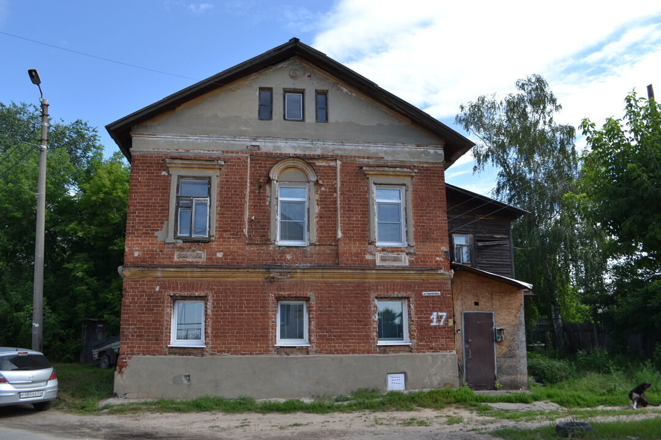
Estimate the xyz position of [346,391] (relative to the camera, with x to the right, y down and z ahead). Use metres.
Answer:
(0.39, 4.17, 12.69)

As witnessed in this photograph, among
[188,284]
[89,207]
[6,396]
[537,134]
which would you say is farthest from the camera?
[537,134]

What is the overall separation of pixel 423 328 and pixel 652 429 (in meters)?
5.50

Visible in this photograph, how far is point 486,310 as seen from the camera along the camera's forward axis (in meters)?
14.3

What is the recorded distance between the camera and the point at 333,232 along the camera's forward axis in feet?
44.1

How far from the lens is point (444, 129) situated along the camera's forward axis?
552 inches

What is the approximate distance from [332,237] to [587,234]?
14655mm

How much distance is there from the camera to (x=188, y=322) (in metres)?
12.8

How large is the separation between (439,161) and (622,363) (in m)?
10.2

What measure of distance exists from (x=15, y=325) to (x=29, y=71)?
9.77 metres

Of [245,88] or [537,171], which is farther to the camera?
[537,171]

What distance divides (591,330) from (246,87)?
17.5 meters

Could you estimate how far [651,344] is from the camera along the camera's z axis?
1902cm

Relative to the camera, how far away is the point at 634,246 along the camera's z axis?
11844mm

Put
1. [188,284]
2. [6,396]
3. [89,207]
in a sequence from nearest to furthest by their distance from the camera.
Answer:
[6,396] < [188,284] < [89,207]

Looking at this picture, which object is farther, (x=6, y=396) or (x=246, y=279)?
(x=246, y=279)

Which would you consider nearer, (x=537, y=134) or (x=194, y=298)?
(x=194, y=298)

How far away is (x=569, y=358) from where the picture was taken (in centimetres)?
2047

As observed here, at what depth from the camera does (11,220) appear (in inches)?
822

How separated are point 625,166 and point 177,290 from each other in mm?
10875

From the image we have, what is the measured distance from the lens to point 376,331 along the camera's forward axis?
43.0 ft

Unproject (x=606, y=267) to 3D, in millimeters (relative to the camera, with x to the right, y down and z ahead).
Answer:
(12265, 2096, 23188)

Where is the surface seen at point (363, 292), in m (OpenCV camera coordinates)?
(0.85, 1.85, 13.26)
